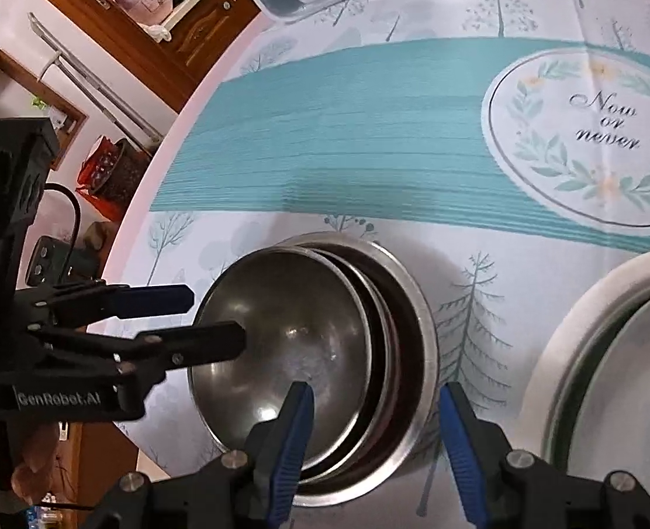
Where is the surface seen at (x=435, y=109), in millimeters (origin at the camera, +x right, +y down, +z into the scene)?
(87, -132, 270)

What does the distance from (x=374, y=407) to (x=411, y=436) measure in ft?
0.08

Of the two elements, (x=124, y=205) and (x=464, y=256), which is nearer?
(x=464, y=256)

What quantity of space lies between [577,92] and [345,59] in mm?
248

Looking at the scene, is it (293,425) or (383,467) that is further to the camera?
(383,467)

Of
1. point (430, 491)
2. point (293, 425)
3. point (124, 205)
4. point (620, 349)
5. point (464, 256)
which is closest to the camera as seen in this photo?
point (293, 425)

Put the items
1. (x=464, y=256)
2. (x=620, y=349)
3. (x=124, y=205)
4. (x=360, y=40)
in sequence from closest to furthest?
(x=620, y=349), (x=464, y=256), (x=360, y=40), (x=124, y=205)

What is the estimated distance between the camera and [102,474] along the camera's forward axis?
1.10 metres

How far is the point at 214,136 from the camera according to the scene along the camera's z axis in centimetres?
41.9

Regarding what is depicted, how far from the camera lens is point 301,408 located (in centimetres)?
10.2

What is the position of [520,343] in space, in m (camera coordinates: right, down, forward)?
(0.108, 0.043, 0.174)

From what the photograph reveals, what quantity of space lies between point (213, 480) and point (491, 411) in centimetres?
15.7

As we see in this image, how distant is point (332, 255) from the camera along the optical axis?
0.562ft

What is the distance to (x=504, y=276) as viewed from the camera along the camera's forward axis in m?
0.19

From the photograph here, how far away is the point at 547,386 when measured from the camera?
143mm

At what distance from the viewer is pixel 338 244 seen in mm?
192

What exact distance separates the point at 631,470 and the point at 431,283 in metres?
0.17

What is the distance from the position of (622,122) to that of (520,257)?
0.15 metres

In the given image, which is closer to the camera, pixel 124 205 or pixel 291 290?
pixel 291 290

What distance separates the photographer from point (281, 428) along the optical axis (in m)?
0.09

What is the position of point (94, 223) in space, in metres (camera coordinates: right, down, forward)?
(-0.986, -0.195, 1.287)

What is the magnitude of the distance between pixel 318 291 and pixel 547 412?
127mm

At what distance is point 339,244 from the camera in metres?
0.19
